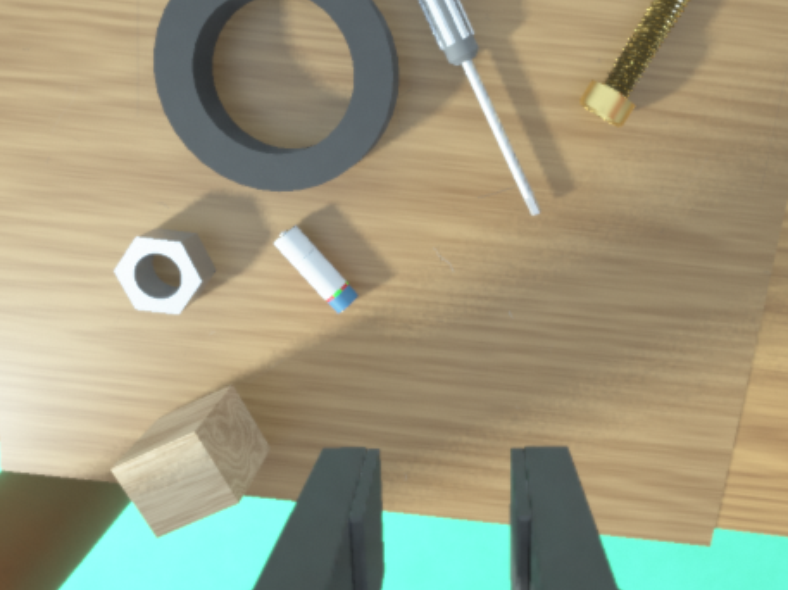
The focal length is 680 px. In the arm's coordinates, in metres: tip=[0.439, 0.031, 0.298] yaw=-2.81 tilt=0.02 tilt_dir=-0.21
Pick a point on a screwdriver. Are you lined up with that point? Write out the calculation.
Screwdriver: at (456, 37)
Spot straight below the gripper: (474, 209)
Error right in the picture ≈ -0.008 m
Error up in the picture ≈ 0.087 m
Picture right, in the arm's axes = (cos(yaw), sin(yaw)) = (cos(-2.81), sin(-2.81)) = (-0.946, -0.326)
Picture up, in the arm's axes = (-sin(yaw), cos(yaw)) = (0.326, -0.946)
Move = error right · picture right + error up · picture up = -0.008 · (-0.946, -0.326) + 0.087 · (0.326, -0.946) = (0.036, -0.080) m
Goal = tip + move = (0.439, 0.031) + (0.036, -0.080) = (0.475, -0.049) m
Length of the move = √(0.036² + (-0.080)²) = 0.088 m
Lined up (within 0.02 m)? 0.088 ≥ 0.02, so no
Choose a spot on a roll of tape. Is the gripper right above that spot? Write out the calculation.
Roll of tape: at (197, 90)
Spot straight below the gripper: (474, 209)
Error right in the picture ≈ -0.131 m
Error up in the picture ≈ 0.062 m
Picture right, in the arm's axes = (cos(yaw), sin(yaw)) = (cos(-2.81), sin(-2.81)) = (-0.946, -0.326)
Picture up, in the arm's axes = (-sin(yaw), cos(yaw)) = (0.326, -0.946)
Move = error right · picture right + error up · picture up = -0.131 · (-0.946, -0.326) + 0.062 · (0.326, -0.946) = (0.144, -0.016) m
Goal = tip + move = (0.439, 0.031) + (0.144, -0.016) = (0.583, 0.015) m
Length of the move = √(0.144² + (-0.016)²) = 0.145 m
Lined up (within 0.02 m)? 0.145 ≥ 0.02, so no
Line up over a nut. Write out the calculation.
Nut: at (150, 283)
Spot straight below the gripper: (474, 209)
Error right in the picture ≈ -0.171 m
Error up in the picture ≈ -0.038 m
Picture right, in the arm's axes = (cos(yaw), sin(yaw)) = (cos(-2.81), sin(-2.81)) = (-0.946, -0.326)
Picture up, in the arm's axes = (-sin(yaw), cos(yaw)) = (0.326, -0.946)
Move = error right · picture right + error up · picture up = -0.171 · (-0.946, -0.326) + (-0.038) · (0.326, -0.946) = (0.149, 0.092) m
Goal = tip + move = (0.439, 0.031) + (0.149, 0.092) = (0.588, 0.123) m
Length of the move = √(0.149² + 0.092²) = 0.175 m
Already lined up (within 0.02 m)? 0.175 ≥ 0.02, so no
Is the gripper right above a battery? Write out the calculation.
Battery: at (316, 268)
Spot straight below the gripper: (474, 209)
Error right in the picture ≈ -0.082 m
Error up in the picture ≈ -0.028 m
Picture right, in the arm's axes = (cos(yaw), sin(yaw)) = (cos(-2.81), sin(-2.81)) = (-0.946, -0.326)
Picture up, in the arm's axes = (-sin(yaw), cos(yaw)) = (0.326, -0.946)
Move = error right · picture right + error up · picture up = -0.082 · (-0.946, -0.326) + (-0.028) · (0.326, -0.946) = (0.068, 0.053) m
Goal = tip + move = (0.439, 0.031) + (0.068, 0.053) = (0.507, 0.084) m
Length of the move = √(0.068² + 0.053²) = 0.086 m
Lined up (within 0.02 m)? 0.086 ≥ 0.02, so no
